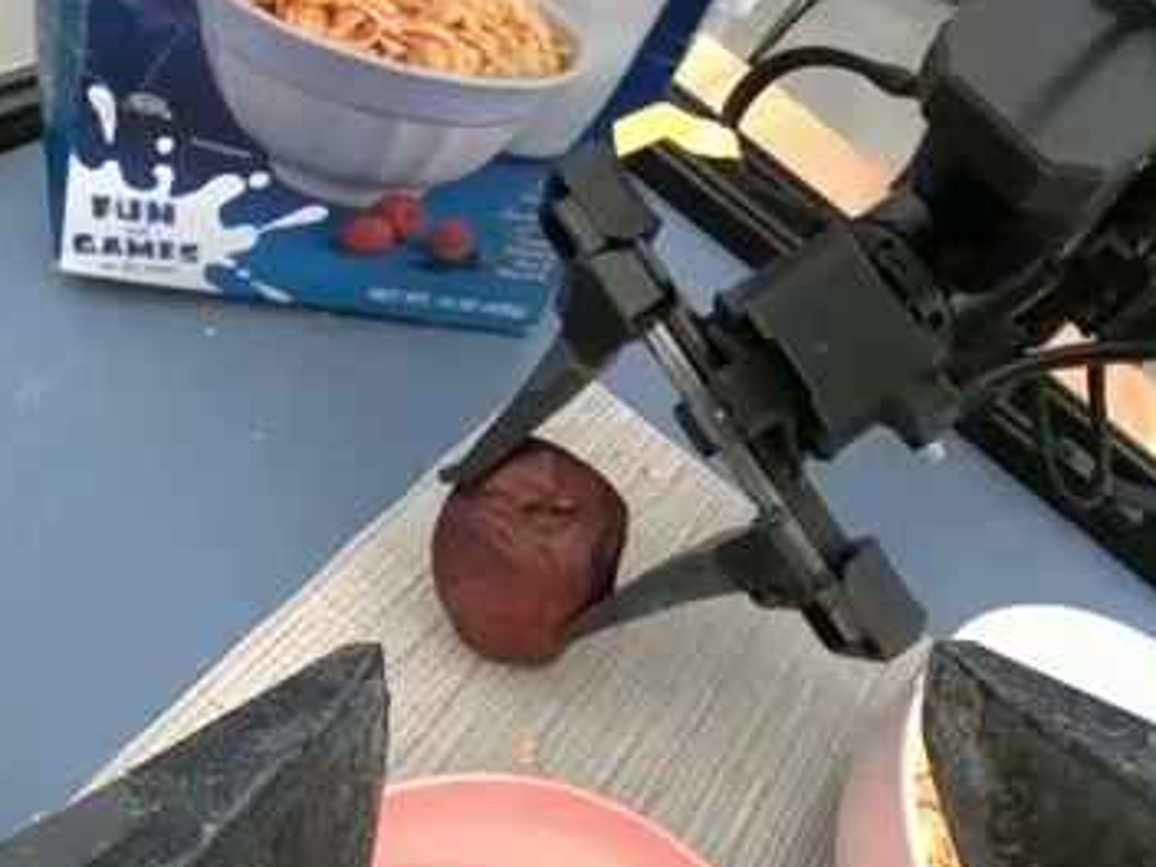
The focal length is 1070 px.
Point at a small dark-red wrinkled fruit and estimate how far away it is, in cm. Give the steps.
Position in the image: (533, 527)
Edge pixels: (457, 634), (590, 467)
Apparent span = √((590 − 457)² + (634 − 467)²) = 213 px
Actual span ≈ 6.9 cm
Distance = focal length × actual span ÷ apparent span = 1070 × 6.9 ÷ 213 = 34.7 cm
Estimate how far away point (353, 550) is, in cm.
37.6
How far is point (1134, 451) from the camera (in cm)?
56.8
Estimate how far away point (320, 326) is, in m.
0.429
